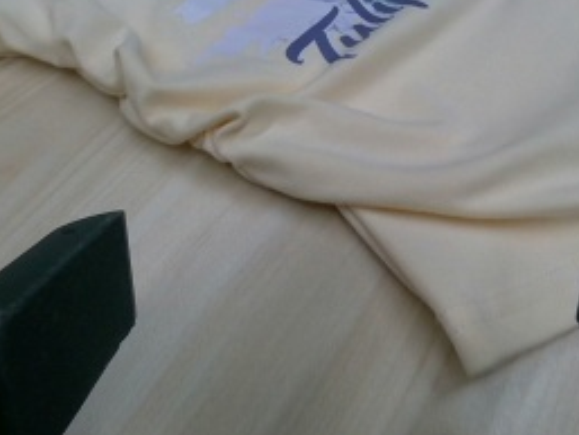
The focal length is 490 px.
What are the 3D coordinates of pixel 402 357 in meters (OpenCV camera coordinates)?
(0.033, 0.041, 0.144)

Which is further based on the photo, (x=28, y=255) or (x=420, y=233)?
(x=420, y=233)

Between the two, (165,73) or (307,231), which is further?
(165,73)

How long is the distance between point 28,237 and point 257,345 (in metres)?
0.087

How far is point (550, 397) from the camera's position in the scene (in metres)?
0.136

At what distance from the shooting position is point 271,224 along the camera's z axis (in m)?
0.169

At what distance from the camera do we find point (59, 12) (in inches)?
9.01

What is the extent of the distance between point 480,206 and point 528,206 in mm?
17

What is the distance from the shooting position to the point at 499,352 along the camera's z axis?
142 mm

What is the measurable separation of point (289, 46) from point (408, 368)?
0.473 feet

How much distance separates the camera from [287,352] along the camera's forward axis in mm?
146

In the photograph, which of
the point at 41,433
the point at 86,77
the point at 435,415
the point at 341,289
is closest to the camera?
the point at 41,433

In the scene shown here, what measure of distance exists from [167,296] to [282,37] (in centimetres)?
12.8

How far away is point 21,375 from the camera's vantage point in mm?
64

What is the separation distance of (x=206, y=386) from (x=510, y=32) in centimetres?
19.8

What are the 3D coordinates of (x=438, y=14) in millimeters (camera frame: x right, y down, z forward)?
(71, -96, 224)

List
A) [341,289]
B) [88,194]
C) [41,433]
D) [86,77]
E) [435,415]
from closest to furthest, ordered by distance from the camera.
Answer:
[41,433], [435,415], [341,289], [88,194], [86,77]

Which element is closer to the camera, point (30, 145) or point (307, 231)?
point (307, 231)

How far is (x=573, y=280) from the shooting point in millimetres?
154

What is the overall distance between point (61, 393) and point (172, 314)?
8.3cm

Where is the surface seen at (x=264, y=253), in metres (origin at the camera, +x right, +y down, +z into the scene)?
(-0.008, 0.012, 0.163)

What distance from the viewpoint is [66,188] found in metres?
0.180

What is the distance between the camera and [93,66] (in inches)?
8.13
